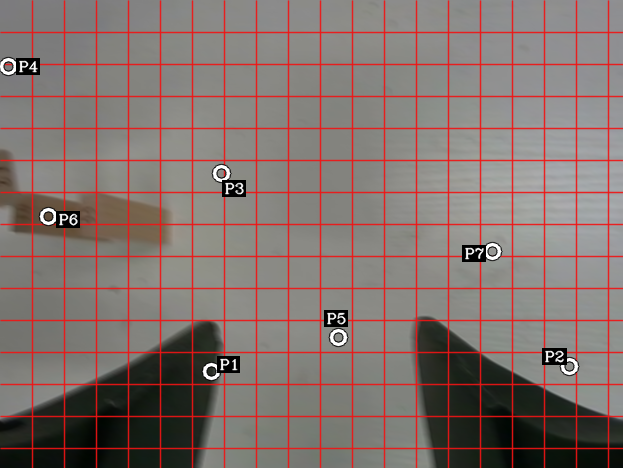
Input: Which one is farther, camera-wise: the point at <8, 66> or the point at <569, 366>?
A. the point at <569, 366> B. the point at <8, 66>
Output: B
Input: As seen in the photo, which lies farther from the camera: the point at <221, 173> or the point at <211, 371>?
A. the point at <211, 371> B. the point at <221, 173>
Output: B
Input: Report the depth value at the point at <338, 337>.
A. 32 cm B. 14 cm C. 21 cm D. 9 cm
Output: A
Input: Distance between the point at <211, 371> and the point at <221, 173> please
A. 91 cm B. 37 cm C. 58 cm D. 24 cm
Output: D
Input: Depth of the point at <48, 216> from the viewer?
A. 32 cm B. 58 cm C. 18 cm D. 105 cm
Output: A
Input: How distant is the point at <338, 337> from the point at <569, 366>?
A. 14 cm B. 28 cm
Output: A
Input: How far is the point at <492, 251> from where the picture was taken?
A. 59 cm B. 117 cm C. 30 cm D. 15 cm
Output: C
